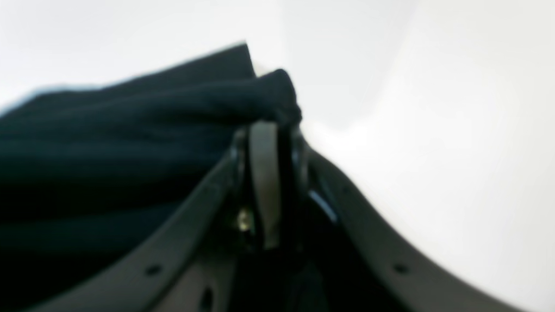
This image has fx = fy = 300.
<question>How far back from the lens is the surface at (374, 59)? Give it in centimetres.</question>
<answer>~25.6 centimetres</answer>
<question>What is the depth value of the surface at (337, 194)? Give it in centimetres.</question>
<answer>~8.0 centimetres</answer>
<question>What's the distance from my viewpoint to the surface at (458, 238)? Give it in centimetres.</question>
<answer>~19.3 centimetres</answer>
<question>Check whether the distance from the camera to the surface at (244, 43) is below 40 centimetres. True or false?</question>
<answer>True</answer>
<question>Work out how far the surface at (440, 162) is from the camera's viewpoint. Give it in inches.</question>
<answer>~8.5 inches</answer>
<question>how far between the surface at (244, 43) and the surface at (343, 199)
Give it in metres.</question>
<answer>~0.211 metres</answer>
